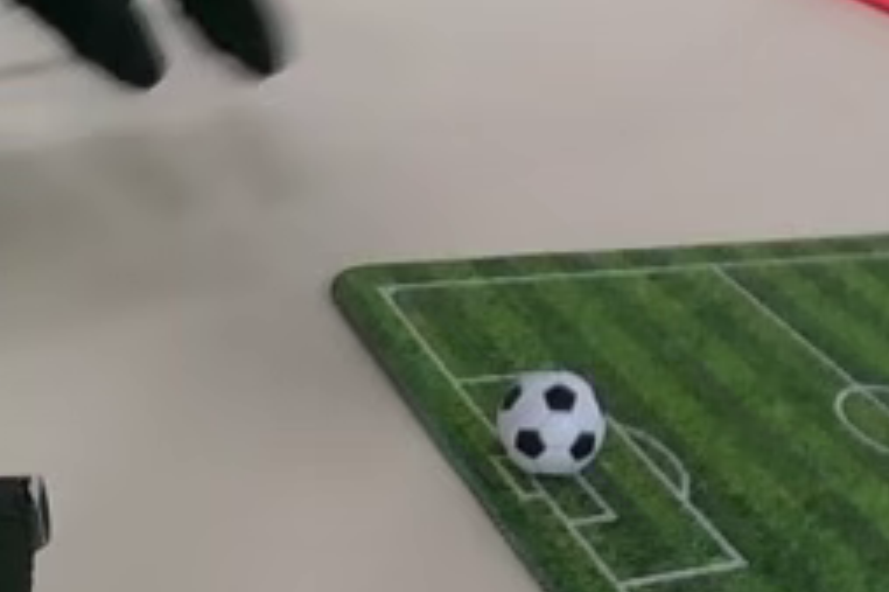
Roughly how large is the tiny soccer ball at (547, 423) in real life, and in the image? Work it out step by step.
Actual size ≈ 2.2 cm
Edge pixels: (498, 423), (603, 423)
Apparent size = 603 − 498 = 105 px
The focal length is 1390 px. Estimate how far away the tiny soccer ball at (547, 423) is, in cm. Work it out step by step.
Distance from the camera = focal length × actual size / apparent size = 1390 × 2.2 / 105 = 29.1 cm
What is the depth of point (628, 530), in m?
0.28
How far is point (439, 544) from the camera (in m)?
0.27
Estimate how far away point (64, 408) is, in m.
0.29
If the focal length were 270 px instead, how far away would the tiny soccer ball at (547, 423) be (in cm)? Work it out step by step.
Distance from the camera = focal length × actual size / apparent size = 270 × 2.2 / 105 = 5.7 cm
